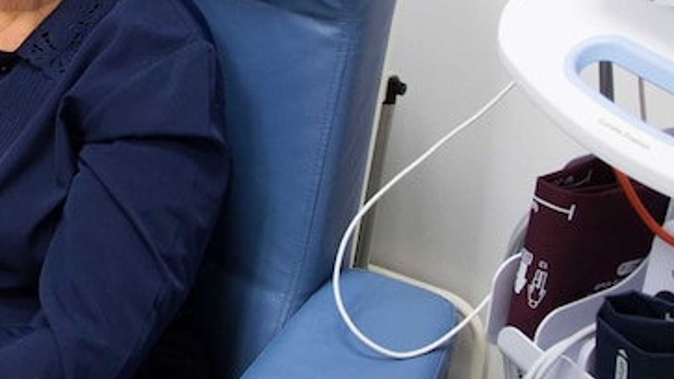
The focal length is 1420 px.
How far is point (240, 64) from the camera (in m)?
1.193
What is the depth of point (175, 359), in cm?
118.6
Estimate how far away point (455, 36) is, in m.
1.372
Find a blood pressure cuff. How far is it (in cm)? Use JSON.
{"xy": [578, 238], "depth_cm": 98.6}
